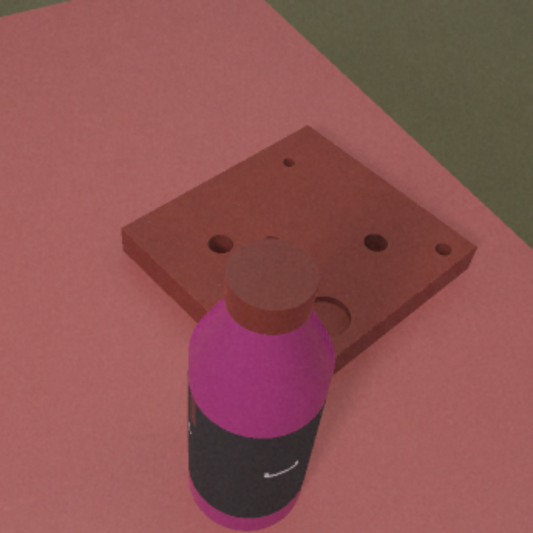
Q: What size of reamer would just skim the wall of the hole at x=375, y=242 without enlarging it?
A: About 1.4 centimetres.
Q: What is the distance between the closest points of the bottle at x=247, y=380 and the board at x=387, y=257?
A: About 1.3 centimetres.
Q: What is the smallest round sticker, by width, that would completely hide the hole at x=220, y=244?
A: About 1.4 centimetres.
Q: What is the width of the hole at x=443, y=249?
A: About 1.0 centimetres.
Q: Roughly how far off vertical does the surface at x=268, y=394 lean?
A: About 25°.
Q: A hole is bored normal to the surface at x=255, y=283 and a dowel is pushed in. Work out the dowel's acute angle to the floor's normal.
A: About 0°.
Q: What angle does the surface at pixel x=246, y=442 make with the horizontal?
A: About 90°.
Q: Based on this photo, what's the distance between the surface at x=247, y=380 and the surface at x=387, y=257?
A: About 19.2 centimetres.
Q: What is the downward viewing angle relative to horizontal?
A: About 49°.
